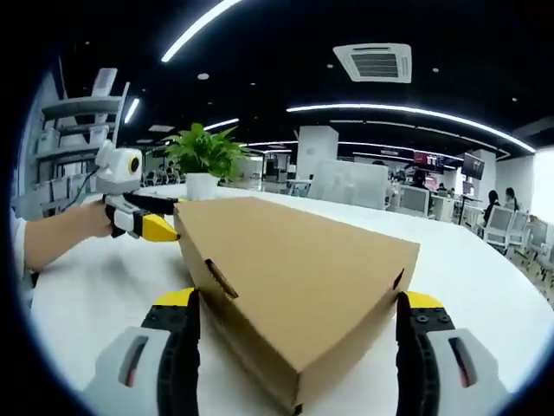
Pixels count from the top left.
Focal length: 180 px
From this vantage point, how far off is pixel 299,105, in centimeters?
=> 374.1 cm
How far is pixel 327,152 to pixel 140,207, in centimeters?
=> 539.1 cm
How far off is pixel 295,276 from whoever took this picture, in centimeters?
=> 9.7 cm
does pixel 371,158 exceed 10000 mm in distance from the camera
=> No
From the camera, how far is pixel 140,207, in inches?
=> 8.7 in
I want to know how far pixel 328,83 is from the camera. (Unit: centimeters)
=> 265.0 cm
